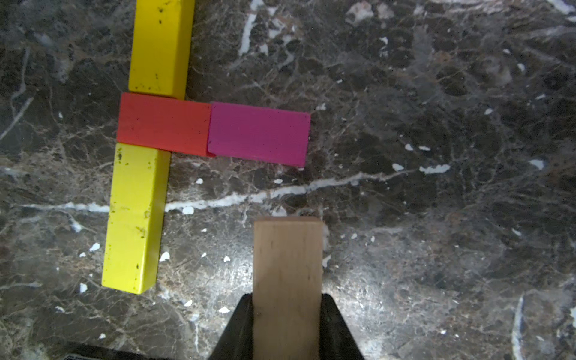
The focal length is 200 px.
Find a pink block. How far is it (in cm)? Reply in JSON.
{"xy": [253, 133], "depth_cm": 12.0}
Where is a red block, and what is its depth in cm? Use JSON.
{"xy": [160, 123], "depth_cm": 12.5}
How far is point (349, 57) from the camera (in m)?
0.129
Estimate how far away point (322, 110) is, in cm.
13.1
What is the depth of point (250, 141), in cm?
12.1
